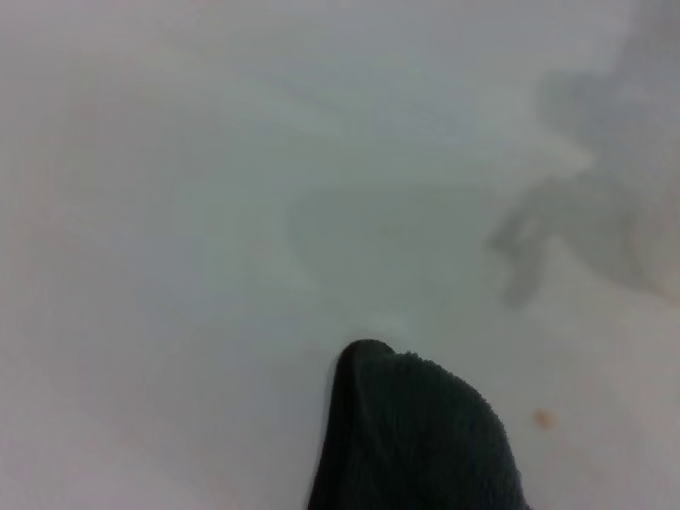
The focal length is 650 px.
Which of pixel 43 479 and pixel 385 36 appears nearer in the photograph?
pixel 43 479

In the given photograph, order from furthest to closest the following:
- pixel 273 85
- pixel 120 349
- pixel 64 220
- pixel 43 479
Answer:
pixel 273 85 → pixel 64 220 → pixel 120 349 → pixel 43 479

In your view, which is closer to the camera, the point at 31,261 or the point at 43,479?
the point at 43,479

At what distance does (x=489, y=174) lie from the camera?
302mm

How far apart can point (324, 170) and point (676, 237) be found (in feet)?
0.52

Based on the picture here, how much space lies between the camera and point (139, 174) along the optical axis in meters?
0.28

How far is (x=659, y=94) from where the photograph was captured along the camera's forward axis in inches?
13.76

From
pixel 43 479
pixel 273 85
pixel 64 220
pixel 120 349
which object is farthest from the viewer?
pixel 273 85

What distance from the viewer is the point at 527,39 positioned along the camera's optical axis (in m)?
0.37

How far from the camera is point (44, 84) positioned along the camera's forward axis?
30.8 cm

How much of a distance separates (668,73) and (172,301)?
29.7 centimetres

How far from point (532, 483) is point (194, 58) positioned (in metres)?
0.25

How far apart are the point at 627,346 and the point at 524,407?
53 mm

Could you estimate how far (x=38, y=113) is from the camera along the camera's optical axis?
297mm

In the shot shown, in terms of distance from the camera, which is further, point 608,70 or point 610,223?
point 608,70

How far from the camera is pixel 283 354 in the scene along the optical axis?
23.7cm

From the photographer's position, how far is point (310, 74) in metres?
0.33

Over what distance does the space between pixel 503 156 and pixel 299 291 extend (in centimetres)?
12.6

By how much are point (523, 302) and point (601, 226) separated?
0.06 meters

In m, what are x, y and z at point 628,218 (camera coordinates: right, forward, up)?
(0.133, 0.294, 0.018)

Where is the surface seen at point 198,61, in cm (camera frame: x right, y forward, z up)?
(-6.8, 32.9, 10.0)

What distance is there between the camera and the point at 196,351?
0.770ft

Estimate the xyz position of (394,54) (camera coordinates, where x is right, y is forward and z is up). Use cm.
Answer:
(3.3, 34.8, 10.9)
